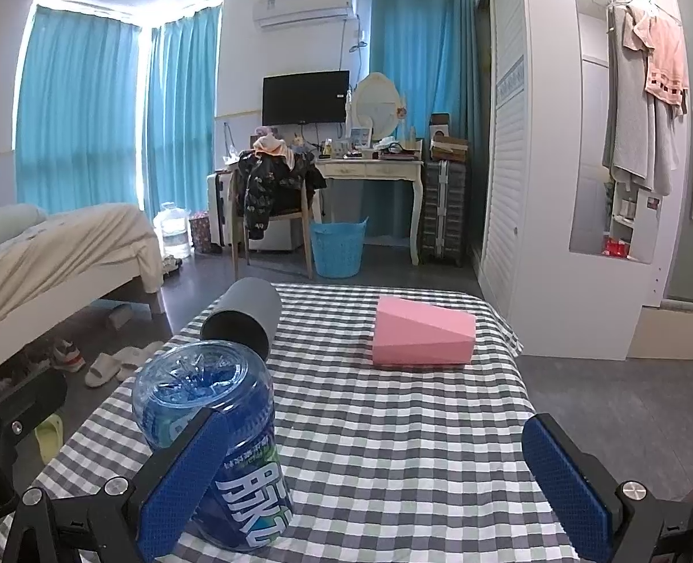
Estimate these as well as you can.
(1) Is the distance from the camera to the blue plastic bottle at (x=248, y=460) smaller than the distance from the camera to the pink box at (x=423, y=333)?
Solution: Yes
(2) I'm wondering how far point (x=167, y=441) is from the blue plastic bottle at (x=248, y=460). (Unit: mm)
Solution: 38 millimetres
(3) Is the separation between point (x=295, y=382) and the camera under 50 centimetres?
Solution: Yes
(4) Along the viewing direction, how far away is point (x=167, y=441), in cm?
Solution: 12 centimetres
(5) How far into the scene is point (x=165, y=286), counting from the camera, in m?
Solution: 2.12 metres
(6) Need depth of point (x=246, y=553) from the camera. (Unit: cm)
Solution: 15 centimetres
